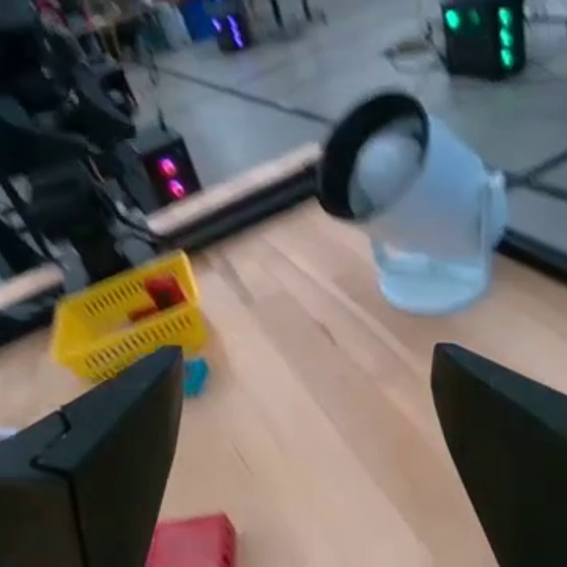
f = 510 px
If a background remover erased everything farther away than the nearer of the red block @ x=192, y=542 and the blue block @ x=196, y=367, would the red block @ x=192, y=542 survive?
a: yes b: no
a: yes
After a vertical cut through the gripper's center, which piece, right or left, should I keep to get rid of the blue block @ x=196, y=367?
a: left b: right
b: right
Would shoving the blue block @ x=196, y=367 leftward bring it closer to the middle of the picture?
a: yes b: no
b: no
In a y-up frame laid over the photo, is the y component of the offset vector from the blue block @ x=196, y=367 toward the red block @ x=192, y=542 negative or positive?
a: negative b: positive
a: negative
